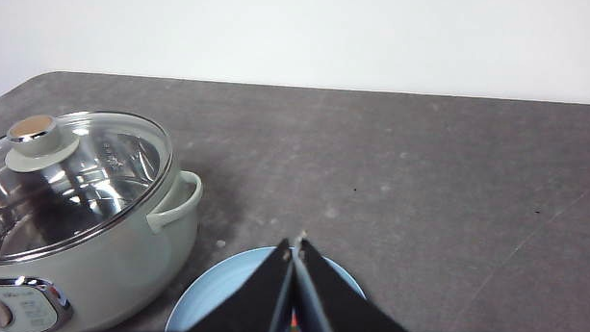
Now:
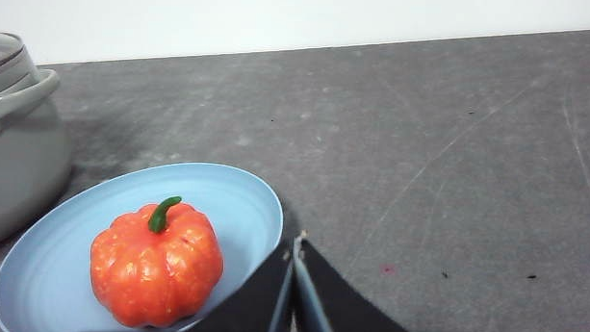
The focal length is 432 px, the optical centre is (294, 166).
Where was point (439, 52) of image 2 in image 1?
[514, 118]
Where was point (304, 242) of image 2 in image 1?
on the gripper
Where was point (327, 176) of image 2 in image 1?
[406, 270]
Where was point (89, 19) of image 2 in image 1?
[188, 44]
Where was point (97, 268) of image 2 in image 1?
out of view
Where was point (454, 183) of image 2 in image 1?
[515, 299]
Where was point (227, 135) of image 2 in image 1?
[317, 202]
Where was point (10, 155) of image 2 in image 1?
[166, 245]
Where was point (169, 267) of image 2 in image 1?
out of view
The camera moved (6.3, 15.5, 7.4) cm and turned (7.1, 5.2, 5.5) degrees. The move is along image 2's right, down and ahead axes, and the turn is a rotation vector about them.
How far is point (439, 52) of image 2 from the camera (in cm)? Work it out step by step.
In image 1: (514, 118)
Lens distortion: small
Without the rotation = (514, 118) rotated by (-7.1, -5.2, -5.5) degrees = (462, 155)
Parallax in y = 155 - 52 = 103 px
Pixels from centre = 155 - 166 = -11 px
Depth = (focal length * move down - pixels from centre * move ahead) / parallax = (432 * 15.5 - (-11) * 7.4) / 103 = (6696 - (-81.4)) / 103 = 6777.4 / 103 = 65.8 cm
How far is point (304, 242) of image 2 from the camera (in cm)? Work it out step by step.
In image 1: it moves with the camera, so can't triangulate
Depth ≈ 13.3 cm
